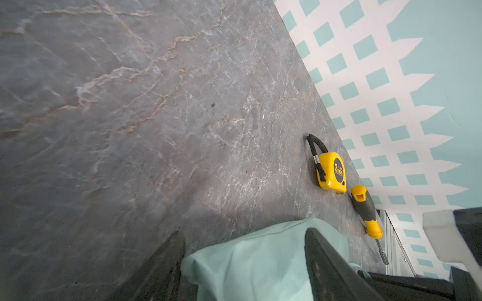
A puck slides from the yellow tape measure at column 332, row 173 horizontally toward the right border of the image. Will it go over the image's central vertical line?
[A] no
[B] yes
[A] no
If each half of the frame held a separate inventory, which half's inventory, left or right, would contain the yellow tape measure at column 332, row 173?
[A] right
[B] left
[A] right
